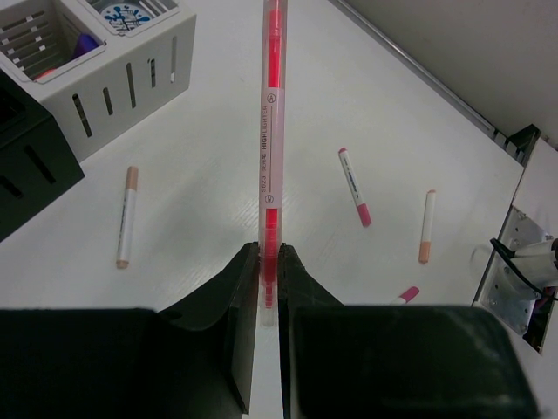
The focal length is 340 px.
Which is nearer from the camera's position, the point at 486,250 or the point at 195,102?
the point at 195,102

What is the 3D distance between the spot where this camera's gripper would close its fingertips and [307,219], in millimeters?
325

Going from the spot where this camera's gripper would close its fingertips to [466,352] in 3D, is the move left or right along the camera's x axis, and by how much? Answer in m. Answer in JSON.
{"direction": "right", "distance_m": 0.024}

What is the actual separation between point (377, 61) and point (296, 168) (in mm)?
290

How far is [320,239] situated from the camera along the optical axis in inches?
18.40

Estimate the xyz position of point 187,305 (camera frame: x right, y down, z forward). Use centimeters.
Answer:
(-2.3, 2.3, 8.1)

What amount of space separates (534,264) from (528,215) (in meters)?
0.14

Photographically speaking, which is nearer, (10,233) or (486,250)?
(10,233)

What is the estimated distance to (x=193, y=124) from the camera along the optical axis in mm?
468

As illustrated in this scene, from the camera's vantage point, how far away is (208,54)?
0.52 m

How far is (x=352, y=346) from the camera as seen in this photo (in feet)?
0.10

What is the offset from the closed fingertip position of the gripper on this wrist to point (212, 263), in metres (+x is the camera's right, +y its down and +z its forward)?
(-0.078, 0.046, 0.265)

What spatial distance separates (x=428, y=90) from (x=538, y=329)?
1.451ft

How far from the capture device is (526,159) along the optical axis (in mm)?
655

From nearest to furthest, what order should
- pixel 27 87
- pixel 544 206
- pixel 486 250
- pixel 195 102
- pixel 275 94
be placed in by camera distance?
1. pixel 275 94
2. pixel 27 87
3. pixel 195 102
4. pixel 486 250
5. pixel 544 206

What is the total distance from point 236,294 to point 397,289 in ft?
1.43

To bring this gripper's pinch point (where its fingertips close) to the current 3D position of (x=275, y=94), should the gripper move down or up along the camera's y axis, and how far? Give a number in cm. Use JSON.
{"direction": "up", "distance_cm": 6.4}

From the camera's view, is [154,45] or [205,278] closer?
[154,45]

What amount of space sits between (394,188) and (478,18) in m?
0.36

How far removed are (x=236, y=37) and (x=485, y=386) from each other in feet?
1.95

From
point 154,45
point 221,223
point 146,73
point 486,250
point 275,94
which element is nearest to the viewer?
point 275,94

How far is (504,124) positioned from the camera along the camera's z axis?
714mm

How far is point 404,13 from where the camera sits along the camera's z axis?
66.6cm

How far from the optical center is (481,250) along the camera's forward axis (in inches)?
21.53

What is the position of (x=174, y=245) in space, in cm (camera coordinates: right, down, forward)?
(-12.8, 4.3, 40.7)

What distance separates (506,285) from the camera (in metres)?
0.53

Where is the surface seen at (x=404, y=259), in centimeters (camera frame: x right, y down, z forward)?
(17.9, 7.3, 49.7)
